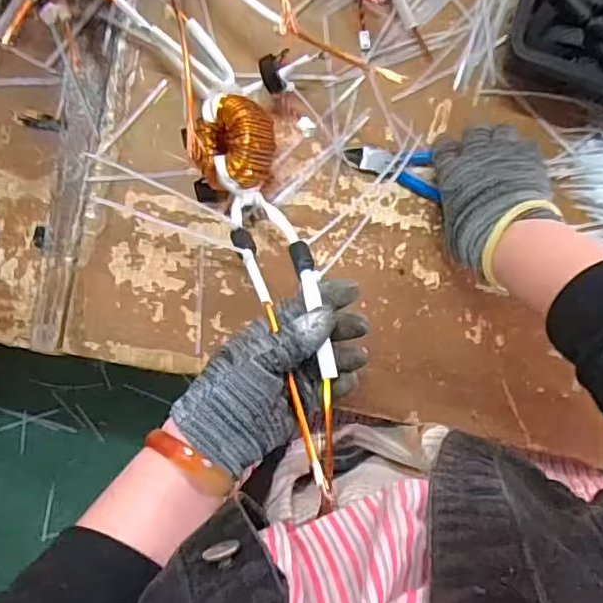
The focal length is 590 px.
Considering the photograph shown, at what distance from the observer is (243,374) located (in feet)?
1.17

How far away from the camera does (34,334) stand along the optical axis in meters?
0.53

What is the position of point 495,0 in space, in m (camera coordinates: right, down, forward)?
(0.168, -0.259, 0.528)

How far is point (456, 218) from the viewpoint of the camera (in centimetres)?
46.4

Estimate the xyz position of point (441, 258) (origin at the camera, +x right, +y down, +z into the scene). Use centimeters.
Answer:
(12.7, -3.8, 53.7)

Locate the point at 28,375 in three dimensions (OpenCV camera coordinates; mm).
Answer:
(-580, 159, 1255)

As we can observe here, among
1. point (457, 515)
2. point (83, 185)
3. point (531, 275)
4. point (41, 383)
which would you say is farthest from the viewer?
point (41, 383)

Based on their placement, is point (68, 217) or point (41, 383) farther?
point (41, 383)

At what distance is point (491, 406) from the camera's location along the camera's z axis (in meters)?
0.54

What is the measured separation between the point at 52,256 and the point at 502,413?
434 millimetres

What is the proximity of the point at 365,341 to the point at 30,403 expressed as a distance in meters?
1.00

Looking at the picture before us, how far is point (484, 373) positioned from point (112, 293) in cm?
34.9

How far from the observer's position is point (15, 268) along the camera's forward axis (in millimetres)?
531

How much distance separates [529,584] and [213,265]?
0.41 metres

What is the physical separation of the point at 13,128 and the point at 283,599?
47.6 cm

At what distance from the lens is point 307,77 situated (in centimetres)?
52.8

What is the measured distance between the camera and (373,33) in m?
0.53

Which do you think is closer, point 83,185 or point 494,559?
point 494,559

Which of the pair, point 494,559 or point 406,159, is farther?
point 406,159

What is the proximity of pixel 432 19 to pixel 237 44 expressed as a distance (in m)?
0.17

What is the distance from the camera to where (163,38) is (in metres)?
0.48

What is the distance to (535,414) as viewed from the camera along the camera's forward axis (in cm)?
53.9

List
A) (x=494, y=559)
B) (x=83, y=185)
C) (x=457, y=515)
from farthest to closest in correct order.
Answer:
1. (x=83, y=185)
2. (x=457, y=515)
3. (x=494, y=559)
